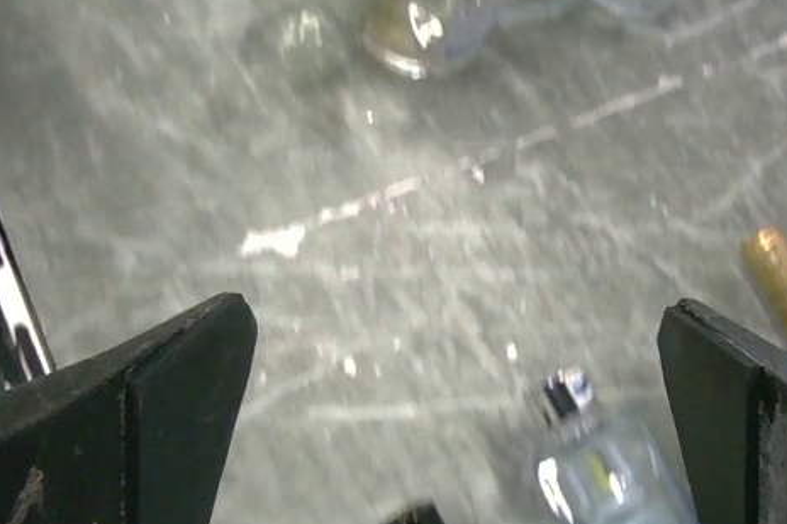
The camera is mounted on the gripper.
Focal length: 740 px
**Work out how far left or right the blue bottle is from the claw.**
7 cm right

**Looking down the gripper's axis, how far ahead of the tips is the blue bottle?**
4 cm

